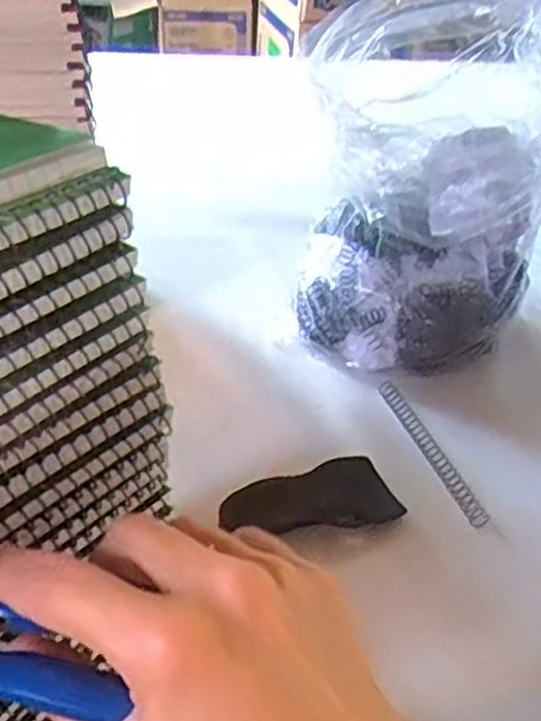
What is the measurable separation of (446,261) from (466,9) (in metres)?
0.178

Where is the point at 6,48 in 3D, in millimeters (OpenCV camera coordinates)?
(-161, -191, 470)

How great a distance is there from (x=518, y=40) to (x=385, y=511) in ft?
1.128

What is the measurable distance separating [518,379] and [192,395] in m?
0.278

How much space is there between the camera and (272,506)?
48.8 centimetres

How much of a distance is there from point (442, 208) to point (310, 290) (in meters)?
0.131

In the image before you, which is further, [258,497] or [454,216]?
[454,216]

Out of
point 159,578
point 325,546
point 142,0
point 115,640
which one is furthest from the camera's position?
point 142,0

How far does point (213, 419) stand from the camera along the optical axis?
22.35 inches

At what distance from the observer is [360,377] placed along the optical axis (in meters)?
0.616

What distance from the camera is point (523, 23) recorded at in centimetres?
51.9

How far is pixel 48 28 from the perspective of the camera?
468mm

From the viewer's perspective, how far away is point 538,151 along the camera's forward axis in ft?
1.534

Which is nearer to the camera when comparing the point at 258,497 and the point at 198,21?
the point at 258,497

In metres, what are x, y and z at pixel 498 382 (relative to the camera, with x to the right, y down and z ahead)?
(0.193, 0.019, 0.625)

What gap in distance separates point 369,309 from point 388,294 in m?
0.024

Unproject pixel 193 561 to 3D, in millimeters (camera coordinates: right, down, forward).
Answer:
(-21, 55, 205)

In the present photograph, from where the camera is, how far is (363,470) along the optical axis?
52.0cm

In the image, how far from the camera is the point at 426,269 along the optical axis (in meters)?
0.564

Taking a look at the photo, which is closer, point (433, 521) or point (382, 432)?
point (433, 521)

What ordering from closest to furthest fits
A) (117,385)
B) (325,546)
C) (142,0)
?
(117,385) < (325,546) < (142,0)

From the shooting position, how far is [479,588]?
464 mm

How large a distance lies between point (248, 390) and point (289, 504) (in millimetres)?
131
